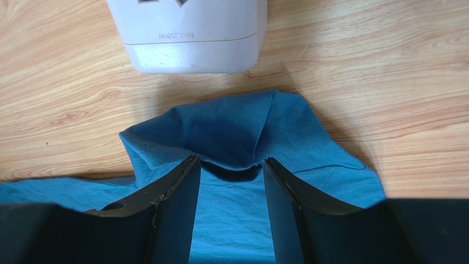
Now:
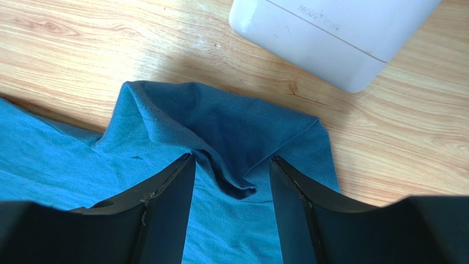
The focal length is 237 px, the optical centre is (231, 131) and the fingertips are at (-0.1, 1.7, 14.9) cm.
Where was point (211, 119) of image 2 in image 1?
[196, 130]
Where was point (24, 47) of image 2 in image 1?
[65, 137]
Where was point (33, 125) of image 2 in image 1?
[99, 188]
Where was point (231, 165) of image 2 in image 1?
[235, 159]
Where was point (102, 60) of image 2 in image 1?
[110, 122]
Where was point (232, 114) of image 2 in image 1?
[208, 119]
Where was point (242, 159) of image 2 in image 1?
[243, 151]
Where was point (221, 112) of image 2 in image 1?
[199, 122]
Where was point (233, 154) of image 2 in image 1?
[232, 149]
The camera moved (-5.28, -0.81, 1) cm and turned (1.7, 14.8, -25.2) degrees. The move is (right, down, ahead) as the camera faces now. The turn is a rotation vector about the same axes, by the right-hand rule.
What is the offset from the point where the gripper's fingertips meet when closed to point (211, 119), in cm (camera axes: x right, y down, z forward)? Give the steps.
Same point in image 1: (196, 130)
Lens distortion: small
Corrected for the turn = (196, 130) rotated by (-1.7, -14.8, 25.2) degrees = (134, 107)
Shift in x = 134 - 211 = -77 px
Pixels from centre = 134 - 231 = -97 px
Depth = (focal length * move right - pixels from centre * move ahead) / shift = (237 * (-5.28) - (-97) * 1) / (-77) = (-1251.36 - (-97)) / (-77) = -1154.36 / (-77) = 15.0 cm
Right of the camera = (x - centre x) * depth / focal length = (211 - 231) * 15.0 / 237 = -1.3 cm
Down from the camera = (y - centre y) * depth / focal length = (119 - 131) * 15.0 / 237 = -0.8 cm
From the fingertips = (right, down, depth) - fingertips = (-1.3, -0.8, 15.0) - (-0.1, 1.7, 14.9) = (-1.2, -2.5, 0.1) cm
Is that point where the fingertips would close? no
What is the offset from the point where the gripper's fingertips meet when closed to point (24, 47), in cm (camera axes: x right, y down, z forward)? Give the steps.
Same point in image 1: (65, 137)
Lens distortion: small
Corrected for the turn = (65, 137) rotated by (-1.7, -14.8, 25.2) degrees = (-30, 41)
Shift in x = -30 - 24 = -54 px
Pixels from centre = -30 - 231 = -261 px
Depth = (focal length * move right - pixels from centre * move ahead) / shift = (237 * (-5.28) - (-261) * 1) / (-54) = (-1251.36 - (-261)) / (-54) = -990.36 / (-54) = 18.3 cm
Right of the camera: about -16.2 cm
Down from the camera: about -6.6 cm
From the fingertips = (right, down, depth) - fingertips = (-16.2, -6.6, 18.3) - (-0.1, 1.7, 14.9) = (-16.1, -8.3, 3.4) cm
Is that point where the fingertips would close? no
